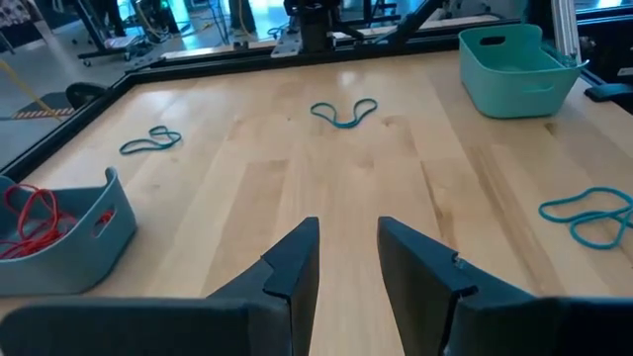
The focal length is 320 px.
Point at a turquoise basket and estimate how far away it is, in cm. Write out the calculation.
Pixel: (517, 82)
Edge pixels: (460, 74), (581, 67)
Span in the image = √((581 − 460)² + (74 − 67)²) = 121 px
True span ≈ 13.2 cm
Depth = focal length × true span ÷ span in the image = 320 × 13.2 ÷ 121 = 34.9 cm
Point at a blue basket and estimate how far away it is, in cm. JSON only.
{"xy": [64, 268], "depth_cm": 23.2}
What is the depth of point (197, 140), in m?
0.42
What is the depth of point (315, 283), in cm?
8.9
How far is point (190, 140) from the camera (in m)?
0.43
